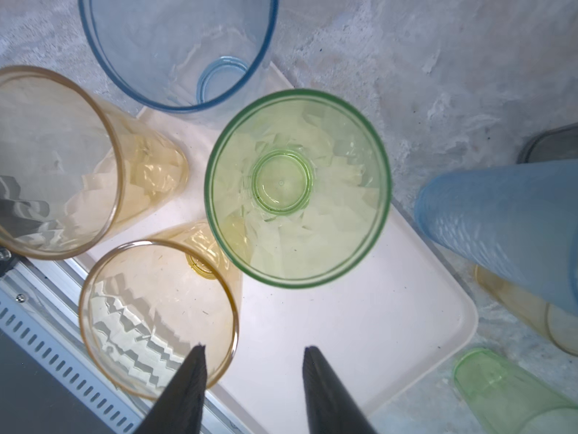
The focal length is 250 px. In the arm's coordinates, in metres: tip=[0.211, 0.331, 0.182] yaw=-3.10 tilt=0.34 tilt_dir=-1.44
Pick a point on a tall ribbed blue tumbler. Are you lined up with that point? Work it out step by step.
Tall ribbed blue tumbler: pixel (533, 220)
Spot straight below the gripper: (265, 249)
Error right in the picture ≈ 0.138 m
Error up in the picture ≈ 0.047 m
Picture right, in the arm's axes = (cos(yaw), sin(yaw)) = (cos(-3.10), sin(-3.10)) = (-0.999, -0.042)
Picture up, in the arm's axes = (-sin(yaw), cos(yaw)) = (0.042, -0.999)
Move = error right × picture right + error up × picture up = 0.138 × (-0.999, -0.042) + 0.047 × (0.042, -0.999) = (-0.136, -0.053) m
Target = tip + move = (0.211, 0.331) + (-0.136, -0.053) = (0.075, 0.278) m
Distance to move = √((-0.136)² + (-0.053)²) = 0.146 m
Lined up (within 0.02 m)? 0.146 ≥ 0.02, so no
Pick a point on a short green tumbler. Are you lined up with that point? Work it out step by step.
Short green tumbler: pixel (518, 409)
Spot straight below the gripper: (265, 249)
Error right in the picture ≈ 0.209 m
Error up in the picture ≈ -0.104 m
Picture right, in the arm's axes = (cos(yaw), sin(yaw)) = (cos(-3.10), sin(-3.10)) = (-0.999, -0.042)
Picture up, in the arm's axes = (-sin(yaw), cos(yaw)) = (0.042, -0.999)
Move = error right × picture right + error up × picture up = 0.209 × (-0.999, -0.042) + (-0.104) × (0.042, -0.999) = (-0.213, 0.095) m
Target = tip + move = (0.211, 0.331) + (-0.213, 0.095) = (-0.002, 0.426) m
Distance to move = √((-0.213)² + 0.095²) = 0.233 m
Lined up (within 0.02 m)? 0.233 ≥ 0.02, so no
